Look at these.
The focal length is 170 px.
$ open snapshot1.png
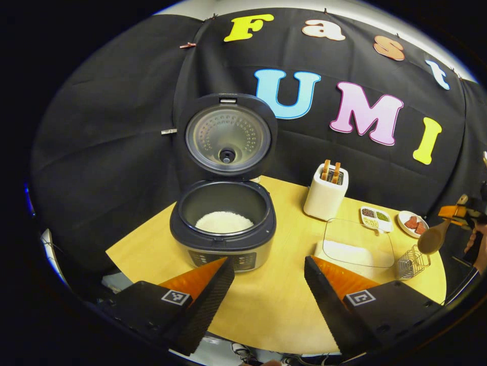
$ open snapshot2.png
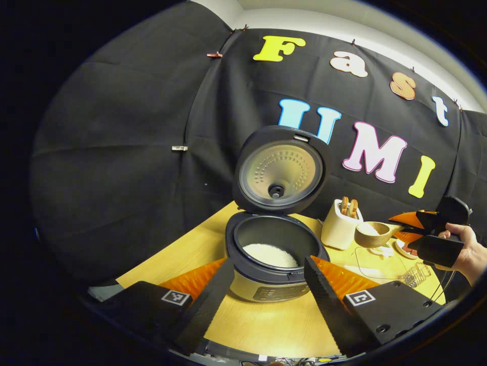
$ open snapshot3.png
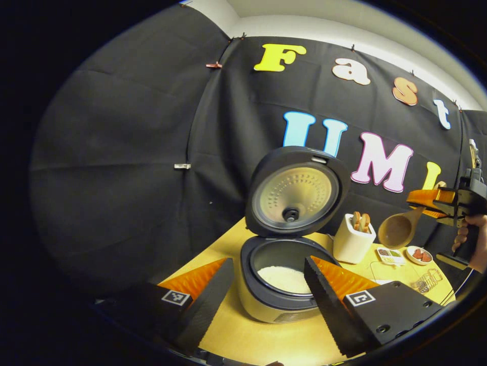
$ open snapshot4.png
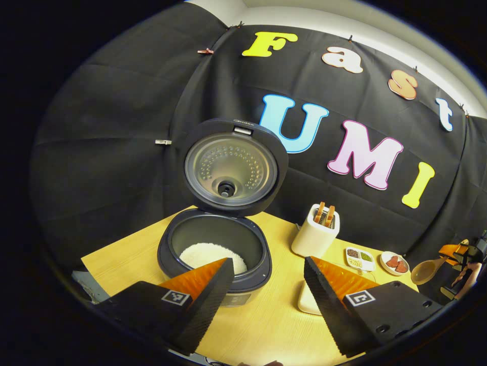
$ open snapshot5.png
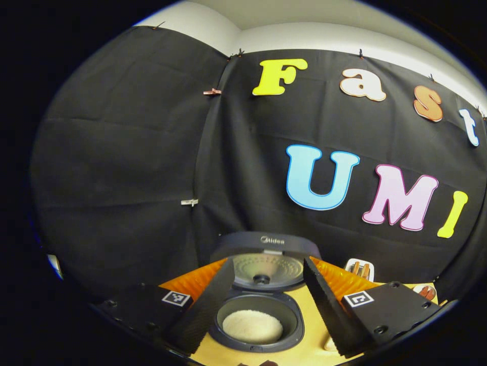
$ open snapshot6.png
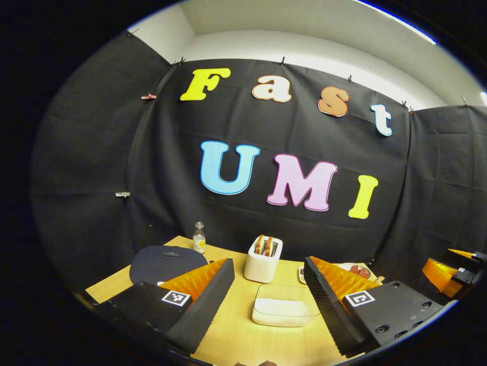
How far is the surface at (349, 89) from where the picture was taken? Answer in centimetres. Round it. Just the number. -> 72
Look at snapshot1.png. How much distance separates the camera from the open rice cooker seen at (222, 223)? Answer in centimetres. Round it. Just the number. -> 43
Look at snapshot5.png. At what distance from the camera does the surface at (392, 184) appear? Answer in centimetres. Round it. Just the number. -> 46
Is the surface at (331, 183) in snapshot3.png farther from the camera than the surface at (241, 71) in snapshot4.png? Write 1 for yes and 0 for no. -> 0
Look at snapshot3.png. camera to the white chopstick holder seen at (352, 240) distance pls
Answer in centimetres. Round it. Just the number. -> 44
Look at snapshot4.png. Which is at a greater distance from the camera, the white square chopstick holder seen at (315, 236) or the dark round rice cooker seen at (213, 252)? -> white square chopstick holder
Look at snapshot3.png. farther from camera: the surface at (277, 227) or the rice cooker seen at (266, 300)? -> surface at (277, 227)
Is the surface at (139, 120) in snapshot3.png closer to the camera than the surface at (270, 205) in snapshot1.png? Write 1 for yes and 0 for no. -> 0
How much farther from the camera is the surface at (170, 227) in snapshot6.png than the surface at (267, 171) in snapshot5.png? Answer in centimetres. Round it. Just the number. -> 14
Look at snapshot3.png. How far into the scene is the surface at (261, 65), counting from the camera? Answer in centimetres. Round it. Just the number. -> 71
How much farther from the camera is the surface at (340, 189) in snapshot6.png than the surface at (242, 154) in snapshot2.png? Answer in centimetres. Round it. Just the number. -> 40
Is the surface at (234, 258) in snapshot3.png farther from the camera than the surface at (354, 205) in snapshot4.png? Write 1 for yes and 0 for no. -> 0
